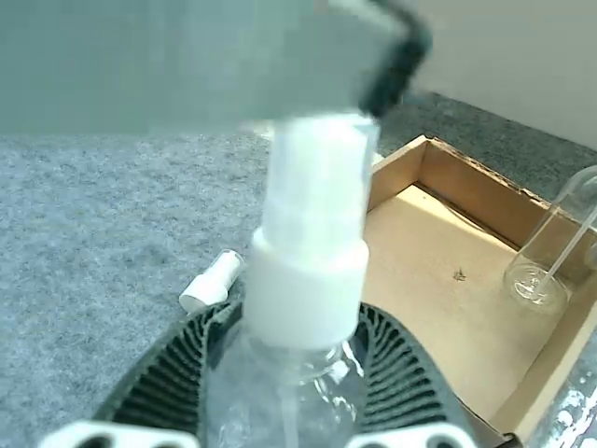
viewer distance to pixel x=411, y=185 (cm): 33.4
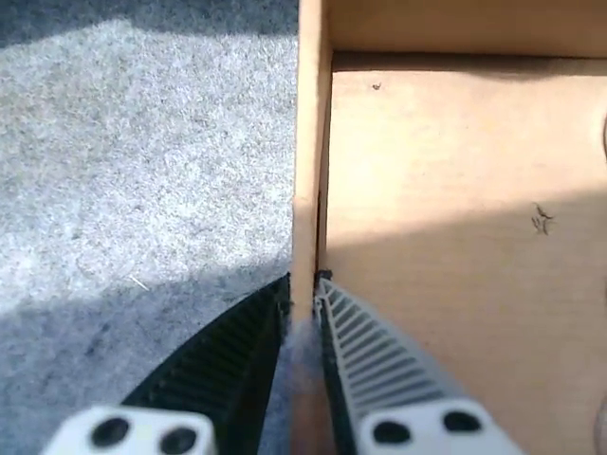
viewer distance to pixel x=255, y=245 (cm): 15.0
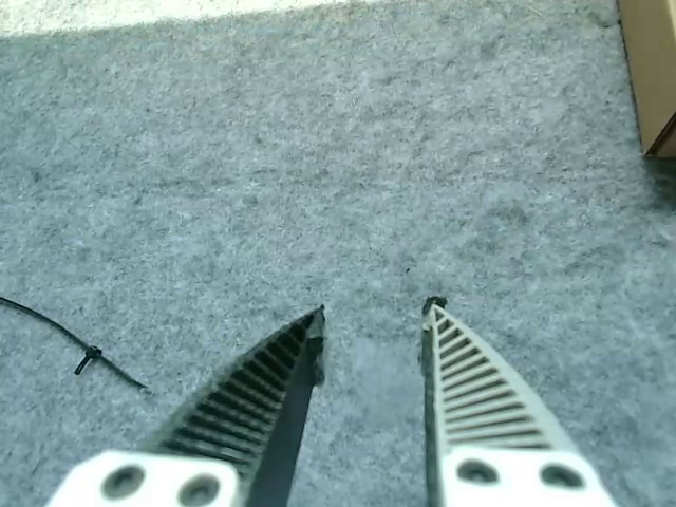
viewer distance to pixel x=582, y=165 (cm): 19.8
